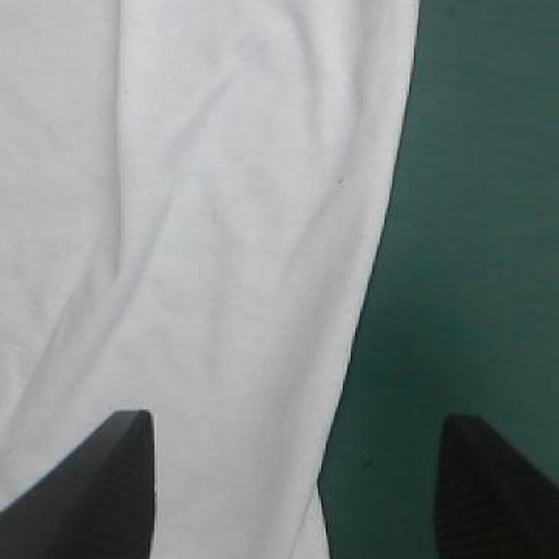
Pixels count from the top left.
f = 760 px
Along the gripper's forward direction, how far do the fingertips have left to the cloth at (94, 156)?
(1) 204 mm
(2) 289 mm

1

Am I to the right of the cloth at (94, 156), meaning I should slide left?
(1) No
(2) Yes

2

